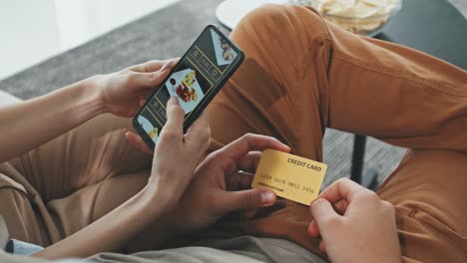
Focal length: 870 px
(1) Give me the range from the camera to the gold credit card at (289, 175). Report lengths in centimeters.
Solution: About 102.9 cm.
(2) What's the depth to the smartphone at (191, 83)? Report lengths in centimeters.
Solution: The depth is 105.3 cm.
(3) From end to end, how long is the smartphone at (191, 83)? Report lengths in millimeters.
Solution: around 160 mm
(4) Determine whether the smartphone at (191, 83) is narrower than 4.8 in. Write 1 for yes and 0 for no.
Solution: 1
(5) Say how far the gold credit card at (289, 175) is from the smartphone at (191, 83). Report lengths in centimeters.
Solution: They're about 16.5 cm apart.
